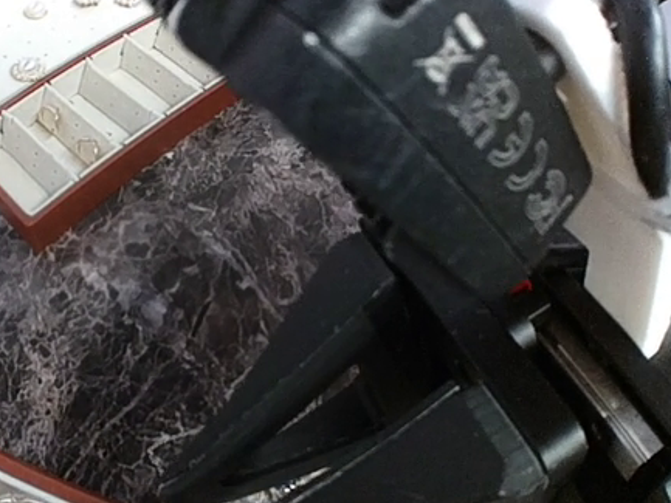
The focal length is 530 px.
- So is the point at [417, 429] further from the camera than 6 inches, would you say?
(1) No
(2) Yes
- 1
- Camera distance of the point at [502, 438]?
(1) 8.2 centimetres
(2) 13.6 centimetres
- 1
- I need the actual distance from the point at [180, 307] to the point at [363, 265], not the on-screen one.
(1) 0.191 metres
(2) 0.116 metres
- 2
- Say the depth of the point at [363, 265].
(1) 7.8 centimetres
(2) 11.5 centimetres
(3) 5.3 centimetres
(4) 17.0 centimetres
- 2
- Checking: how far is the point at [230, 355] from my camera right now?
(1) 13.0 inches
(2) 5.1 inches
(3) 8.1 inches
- 3
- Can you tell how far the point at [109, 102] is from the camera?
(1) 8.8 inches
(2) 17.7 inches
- 1
